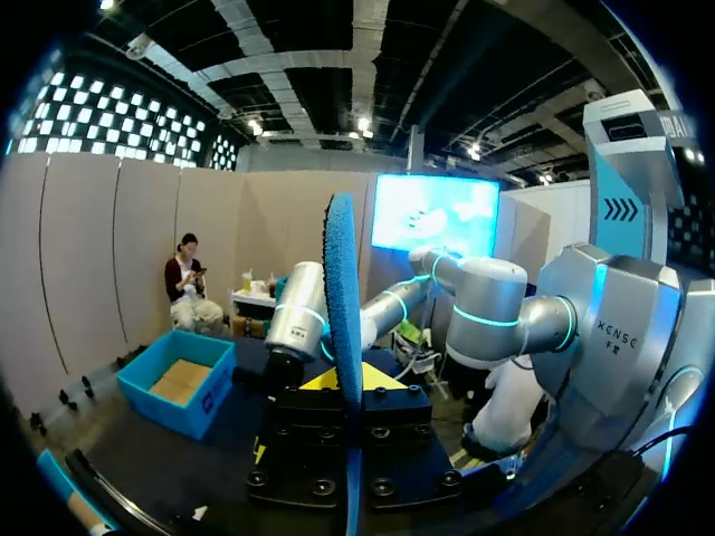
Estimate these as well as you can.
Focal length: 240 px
Find the distance between the insole at (x=342, y=300) and the spot at pixel (x=413, y=181). Round it.

2.0 meters.

How much farther into the scene does the spot at pixel (x=467, y=120) lie than the insole at (x=342, y=300)? Round it.

4.0 meters.

How far off is the spot at pixel (x=380, y=255) from whoever took this picture? Round it.

2.3 meters.

What distance separates the spot at pixel (x=320, y=128) from the spot at pixel (x=189, y=398)? Round it.

6.6 meters.

Quick one: depth of the spot at pixel (x=413, y=181)? Round it.

1.8 meters.

